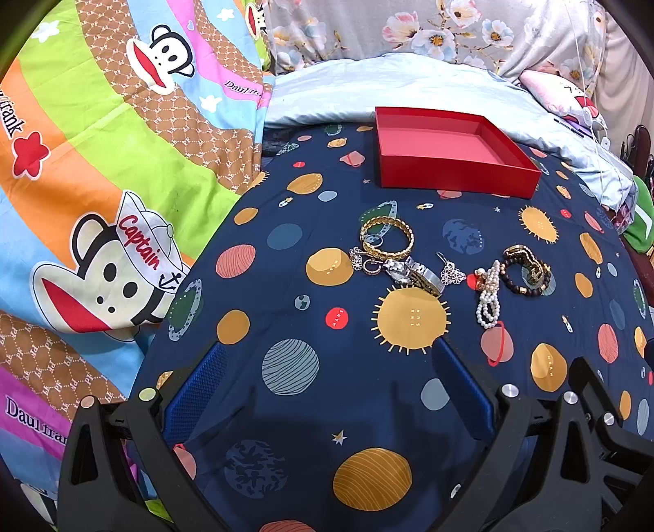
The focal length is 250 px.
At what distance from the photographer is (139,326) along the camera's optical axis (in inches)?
9.58

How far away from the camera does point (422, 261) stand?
0.24 m

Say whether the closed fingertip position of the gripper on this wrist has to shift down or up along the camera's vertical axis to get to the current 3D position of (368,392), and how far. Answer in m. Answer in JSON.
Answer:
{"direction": "down", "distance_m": 0.058}

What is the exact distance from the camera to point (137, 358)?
0.772ft

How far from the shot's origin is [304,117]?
1.552 feet

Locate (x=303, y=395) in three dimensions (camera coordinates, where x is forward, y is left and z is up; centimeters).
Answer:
(17.1, 1.8, -9.7)

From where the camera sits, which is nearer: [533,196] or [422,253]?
[422,253]

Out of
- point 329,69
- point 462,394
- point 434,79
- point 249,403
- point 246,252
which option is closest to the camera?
point 462,394

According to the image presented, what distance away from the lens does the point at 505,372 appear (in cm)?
15.4

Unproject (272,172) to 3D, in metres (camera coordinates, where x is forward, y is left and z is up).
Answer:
(0.388, 0.091, 0.155)

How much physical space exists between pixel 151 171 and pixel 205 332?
10.09 inches

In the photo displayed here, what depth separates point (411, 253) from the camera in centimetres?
24.4

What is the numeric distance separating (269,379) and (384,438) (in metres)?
0.10

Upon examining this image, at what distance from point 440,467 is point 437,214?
260 mm

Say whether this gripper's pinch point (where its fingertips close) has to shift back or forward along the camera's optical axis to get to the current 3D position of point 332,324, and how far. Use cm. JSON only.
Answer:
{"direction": "forward", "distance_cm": 7.7}

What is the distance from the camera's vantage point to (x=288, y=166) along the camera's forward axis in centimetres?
39.3

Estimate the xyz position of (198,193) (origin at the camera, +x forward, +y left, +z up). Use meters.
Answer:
(0.355, 0.208, 0.116)

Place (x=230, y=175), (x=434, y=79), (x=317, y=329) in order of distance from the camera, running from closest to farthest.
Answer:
(x=317, y=329)
(x=230, y=175)
(x=434, y=79)

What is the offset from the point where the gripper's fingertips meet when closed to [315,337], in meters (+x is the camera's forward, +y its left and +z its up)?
(0.071, 0.010, -0.024)

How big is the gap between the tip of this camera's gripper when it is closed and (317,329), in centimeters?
7.8

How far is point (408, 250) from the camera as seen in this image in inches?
9.44

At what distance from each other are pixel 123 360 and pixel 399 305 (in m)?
0.33

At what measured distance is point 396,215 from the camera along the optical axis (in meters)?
0.28

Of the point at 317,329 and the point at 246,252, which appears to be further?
the point at 246,252

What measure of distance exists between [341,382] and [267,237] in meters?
0.18

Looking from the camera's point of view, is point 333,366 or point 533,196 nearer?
point 333,366

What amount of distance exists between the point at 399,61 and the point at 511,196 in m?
0.99
